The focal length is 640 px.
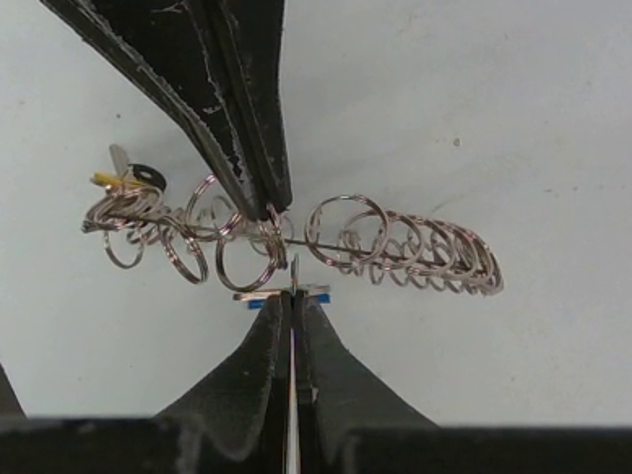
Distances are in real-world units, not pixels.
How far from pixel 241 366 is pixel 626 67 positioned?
1.121 ft

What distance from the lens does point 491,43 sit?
345 millimetres

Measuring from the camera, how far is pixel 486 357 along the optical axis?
12.81 inches

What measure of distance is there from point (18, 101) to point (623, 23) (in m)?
0.33

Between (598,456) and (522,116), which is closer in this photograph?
(598,456)

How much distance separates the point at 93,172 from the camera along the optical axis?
0.30 meters

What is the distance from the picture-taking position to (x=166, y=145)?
30.5cm

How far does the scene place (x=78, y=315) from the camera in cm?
29.0

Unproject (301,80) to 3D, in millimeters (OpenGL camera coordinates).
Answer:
(-8, 79, -322)

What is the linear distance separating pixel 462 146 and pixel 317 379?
0.26 metres

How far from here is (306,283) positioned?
0.31 meters

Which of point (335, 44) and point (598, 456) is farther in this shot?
point (335, 44)

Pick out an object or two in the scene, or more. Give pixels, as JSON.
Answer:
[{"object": "black key", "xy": [143, 176]}, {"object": "yellow key", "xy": [104, 180]}]

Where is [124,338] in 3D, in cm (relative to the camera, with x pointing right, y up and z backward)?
(-8.9, -4.7, -29.3)

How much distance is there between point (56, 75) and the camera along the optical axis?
29.8 centimetres

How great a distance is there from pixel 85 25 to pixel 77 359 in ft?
0.60

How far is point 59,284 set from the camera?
28.9cm

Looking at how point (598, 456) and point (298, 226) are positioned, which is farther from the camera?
point (298, 226)
